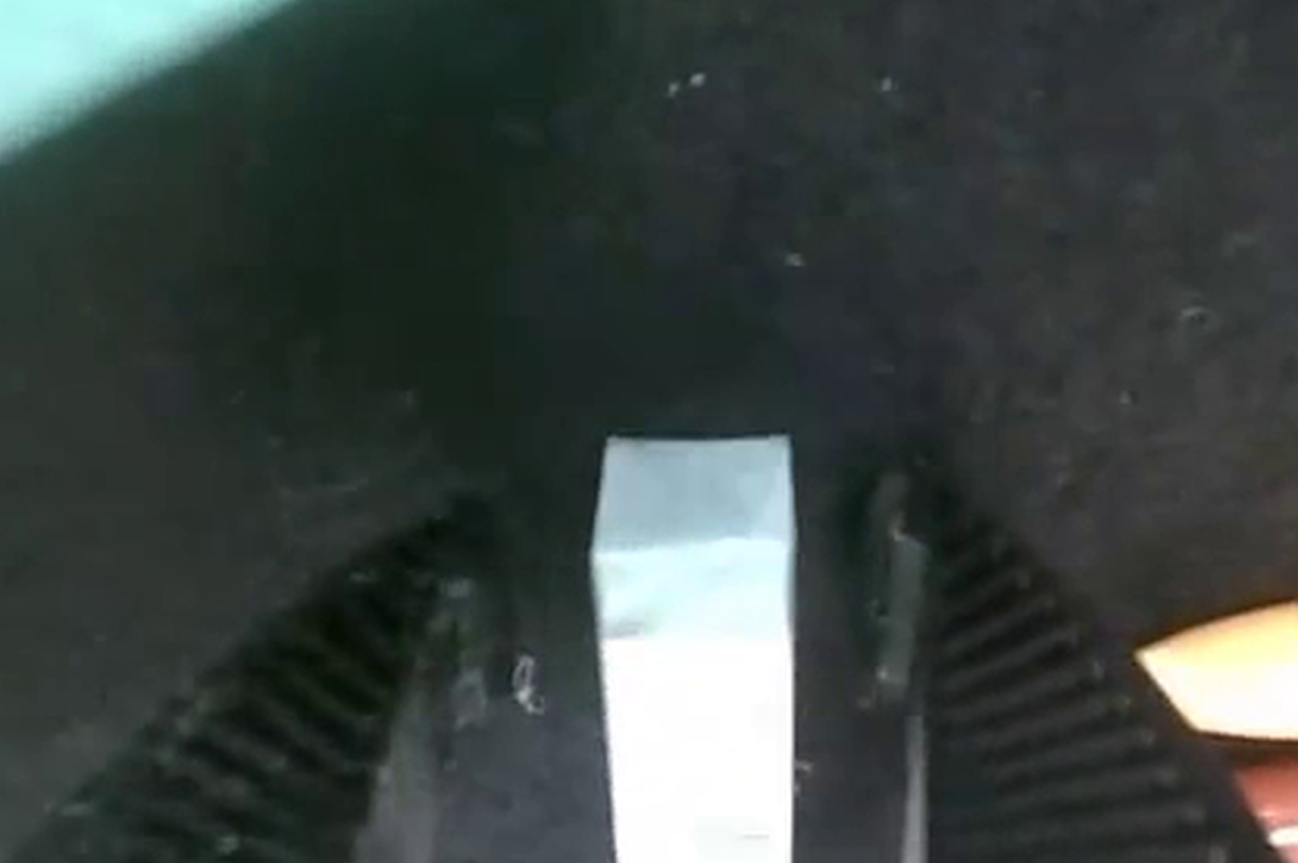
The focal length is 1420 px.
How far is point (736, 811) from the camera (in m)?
0.12
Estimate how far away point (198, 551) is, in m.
0.13
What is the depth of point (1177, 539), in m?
0.12
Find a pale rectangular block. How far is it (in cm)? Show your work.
Pixel: (695, 770)
Opposite edges: (608, 733), (792, 733)
Size in the image = 792 - 608 = 184 px
True size ≈ 1.5 cm
Depth = focal length · true size / size in the image = 1420 · 1.5 / 184 = 11.6 cm
